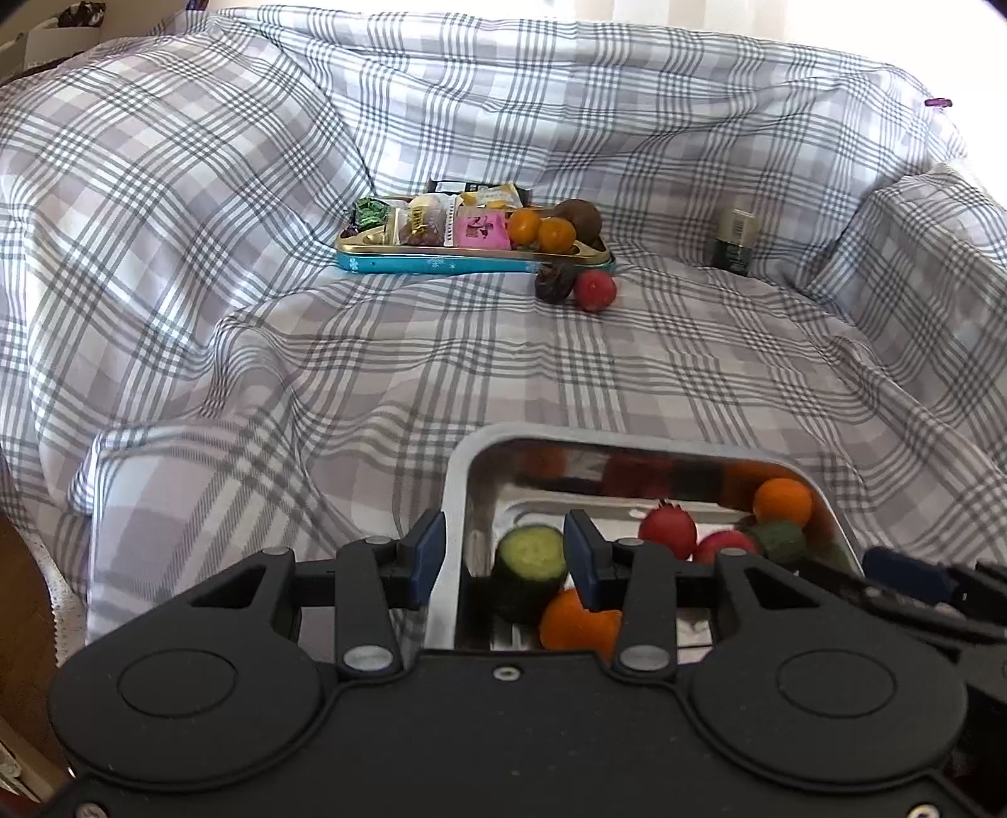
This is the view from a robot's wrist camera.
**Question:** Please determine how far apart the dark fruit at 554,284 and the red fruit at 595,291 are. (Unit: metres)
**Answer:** 0.039 m.

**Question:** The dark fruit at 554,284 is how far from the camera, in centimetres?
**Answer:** 43.1 cm.

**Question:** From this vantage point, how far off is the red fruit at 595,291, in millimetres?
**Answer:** 423 mm.

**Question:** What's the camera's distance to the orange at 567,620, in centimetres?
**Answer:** 18.1 cm.

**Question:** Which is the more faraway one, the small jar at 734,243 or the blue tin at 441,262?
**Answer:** The small jar.

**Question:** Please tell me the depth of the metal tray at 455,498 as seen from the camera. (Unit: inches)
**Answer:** 9.1 in.

